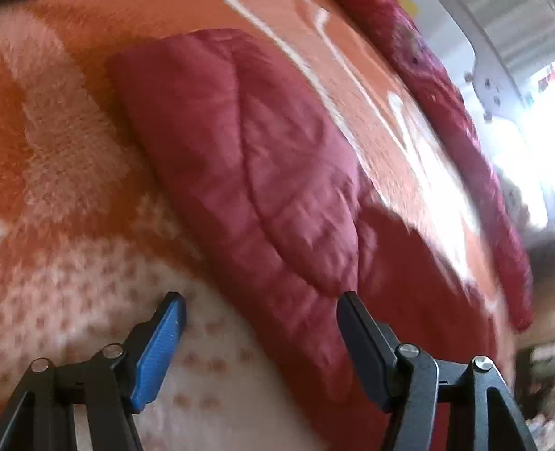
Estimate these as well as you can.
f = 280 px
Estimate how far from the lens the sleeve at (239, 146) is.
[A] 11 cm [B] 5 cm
[A]

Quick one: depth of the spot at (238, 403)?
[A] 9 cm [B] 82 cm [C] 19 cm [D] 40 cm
[A]

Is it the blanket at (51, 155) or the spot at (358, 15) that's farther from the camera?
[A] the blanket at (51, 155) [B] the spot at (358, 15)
[B]

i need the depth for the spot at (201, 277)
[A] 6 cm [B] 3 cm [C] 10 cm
[C]

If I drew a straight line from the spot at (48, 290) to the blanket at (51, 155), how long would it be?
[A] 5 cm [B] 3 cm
[A]

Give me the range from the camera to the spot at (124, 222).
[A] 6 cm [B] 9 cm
[B]

